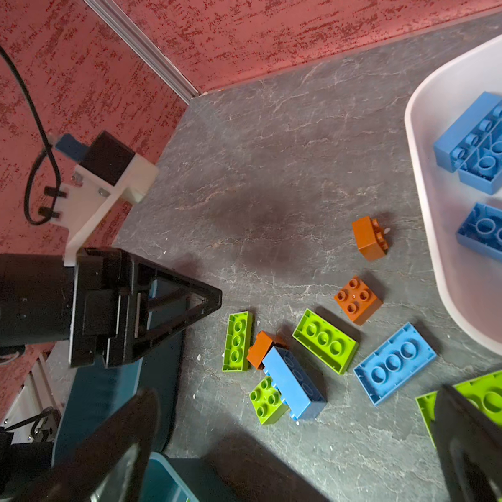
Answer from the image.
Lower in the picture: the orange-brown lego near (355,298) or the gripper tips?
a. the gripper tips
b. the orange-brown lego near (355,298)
a.
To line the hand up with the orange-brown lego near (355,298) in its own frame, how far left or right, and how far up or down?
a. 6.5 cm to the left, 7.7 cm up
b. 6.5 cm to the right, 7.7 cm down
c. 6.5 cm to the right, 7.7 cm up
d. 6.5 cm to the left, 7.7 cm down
b.
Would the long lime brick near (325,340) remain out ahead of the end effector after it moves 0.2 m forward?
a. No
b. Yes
a.
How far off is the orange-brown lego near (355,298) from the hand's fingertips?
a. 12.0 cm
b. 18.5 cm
b.
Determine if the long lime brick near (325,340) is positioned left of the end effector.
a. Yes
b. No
b.
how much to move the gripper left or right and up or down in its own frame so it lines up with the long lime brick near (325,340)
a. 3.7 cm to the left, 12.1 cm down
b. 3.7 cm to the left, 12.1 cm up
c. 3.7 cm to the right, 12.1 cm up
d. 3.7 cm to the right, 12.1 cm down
d.
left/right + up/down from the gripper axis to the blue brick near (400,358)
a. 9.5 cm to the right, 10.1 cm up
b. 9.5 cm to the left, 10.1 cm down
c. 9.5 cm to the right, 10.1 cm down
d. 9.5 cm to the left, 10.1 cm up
c.
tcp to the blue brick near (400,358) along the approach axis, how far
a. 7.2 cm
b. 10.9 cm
b.
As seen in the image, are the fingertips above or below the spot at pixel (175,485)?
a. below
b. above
b.
